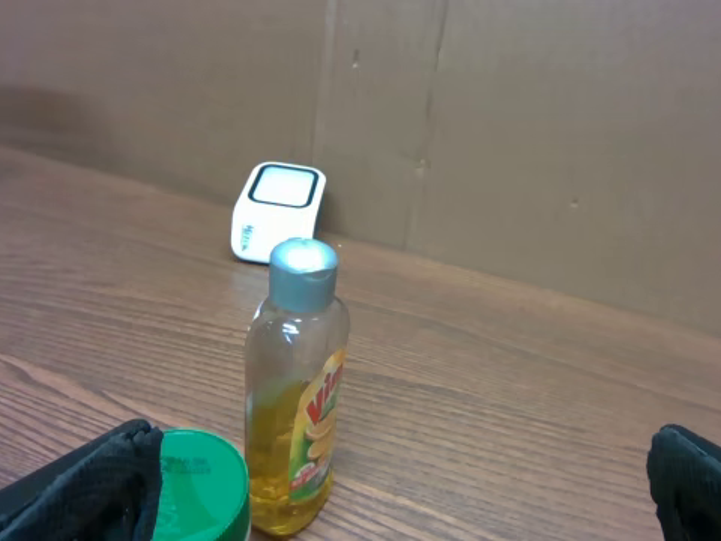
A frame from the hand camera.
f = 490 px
Applying a synthetic depth-of-field filter focused right near the lens, which would lose less detail, the white barcode scanner or the yellow bottle at pixel (302,323)? Answer in JSON.
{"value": "the yellow bottle"}
If the two objects were slid sideways until they lined up along the camera's line of sight, which would be blocked from view, the yellow bottle at pixel (302,323) or the white barcode scanner? Answer in JSON.
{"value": "the white barcode scanner"}
